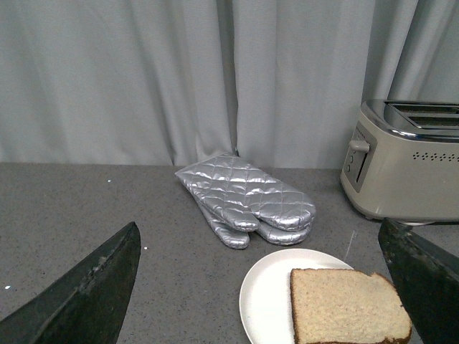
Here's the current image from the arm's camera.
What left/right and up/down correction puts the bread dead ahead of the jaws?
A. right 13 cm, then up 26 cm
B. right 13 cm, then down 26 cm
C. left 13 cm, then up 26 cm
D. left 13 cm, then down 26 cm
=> B.
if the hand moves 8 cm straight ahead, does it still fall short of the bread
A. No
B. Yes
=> B.
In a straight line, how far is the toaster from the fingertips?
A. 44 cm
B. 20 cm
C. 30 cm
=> A.
